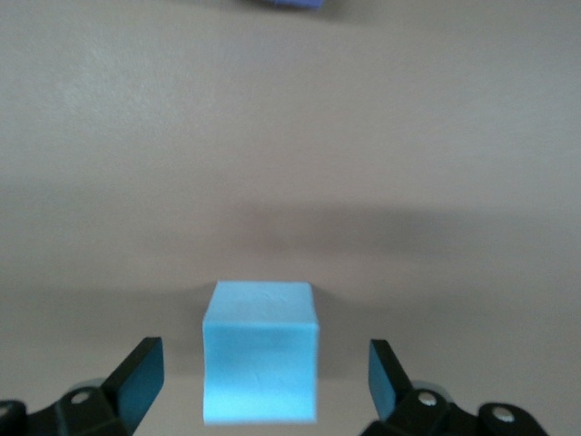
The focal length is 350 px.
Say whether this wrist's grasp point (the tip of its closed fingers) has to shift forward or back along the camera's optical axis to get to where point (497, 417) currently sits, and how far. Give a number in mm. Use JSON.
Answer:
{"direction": "back", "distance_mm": 69}

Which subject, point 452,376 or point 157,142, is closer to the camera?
point 157,142

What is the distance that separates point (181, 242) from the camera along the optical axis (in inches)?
8.99

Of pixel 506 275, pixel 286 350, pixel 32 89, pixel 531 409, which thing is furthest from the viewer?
pixel 531 409

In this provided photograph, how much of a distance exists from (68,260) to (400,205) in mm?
220

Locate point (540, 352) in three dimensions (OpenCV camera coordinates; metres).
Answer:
(0.187, 0.101, 0.263)

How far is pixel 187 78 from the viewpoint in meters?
0.210

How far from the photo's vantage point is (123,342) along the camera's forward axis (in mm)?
239

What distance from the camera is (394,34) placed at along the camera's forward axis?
21.4cm

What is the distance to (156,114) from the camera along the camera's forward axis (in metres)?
0.213

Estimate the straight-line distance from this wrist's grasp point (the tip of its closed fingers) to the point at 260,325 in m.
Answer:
0.021

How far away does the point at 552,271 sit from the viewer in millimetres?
251

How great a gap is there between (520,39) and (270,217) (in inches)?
7.66

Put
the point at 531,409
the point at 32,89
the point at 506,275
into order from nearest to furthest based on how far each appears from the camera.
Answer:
the point at 32,89, the point at 506,275, the point at 531,409

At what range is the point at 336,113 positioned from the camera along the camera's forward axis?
0.722 ft

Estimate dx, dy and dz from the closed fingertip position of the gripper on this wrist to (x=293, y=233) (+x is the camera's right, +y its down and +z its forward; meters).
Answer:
(0.011, -0.050, 0.069)

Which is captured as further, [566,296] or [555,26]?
[566,296]

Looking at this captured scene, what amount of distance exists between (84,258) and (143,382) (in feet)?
0.424

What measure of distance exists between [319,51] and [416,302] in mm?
179

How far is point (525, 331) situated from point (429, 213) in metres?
0.121

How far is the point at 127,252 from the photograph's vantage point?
22.7cm

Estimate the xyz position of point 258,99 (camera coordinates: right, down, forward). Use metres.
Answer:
(-0.021, -0.074, 0.215)

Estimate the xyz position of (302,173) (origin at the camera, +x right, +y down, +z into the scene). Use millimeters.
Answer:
(6, -30, 225)

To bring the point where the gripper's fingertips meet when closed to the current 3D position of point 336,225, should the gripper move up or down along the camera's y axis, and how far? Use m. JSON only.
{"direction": "up", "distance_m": 0.056}

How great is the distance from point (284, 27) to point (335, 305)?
0.181m

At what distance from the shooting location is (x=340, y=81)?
21.7 centimetres

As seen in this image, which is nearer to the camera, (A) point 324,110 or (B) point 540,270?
(A) point 324,110
